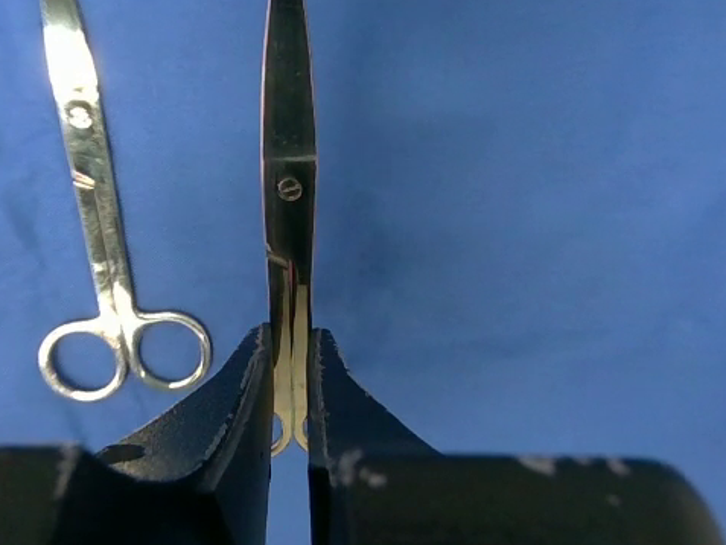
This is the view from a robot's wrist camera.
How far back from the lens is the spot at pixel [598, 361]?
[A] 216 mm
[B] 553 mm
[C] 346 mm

A

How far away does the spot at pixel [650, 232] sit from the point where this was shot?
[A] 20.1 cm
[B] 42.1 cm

A

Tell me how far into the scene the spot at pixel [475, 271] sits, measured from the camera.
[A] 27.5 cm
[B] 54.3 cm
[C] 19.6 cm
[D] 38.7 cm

C

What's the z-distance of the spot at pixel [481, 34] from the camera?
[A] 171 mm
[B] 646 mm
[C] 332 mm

A

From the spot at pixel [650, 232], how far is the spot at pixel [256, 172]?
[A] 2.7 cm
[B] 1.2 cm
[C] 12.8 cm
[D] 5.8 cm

C

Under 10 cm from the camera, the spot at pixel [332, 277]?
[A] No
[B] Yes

A

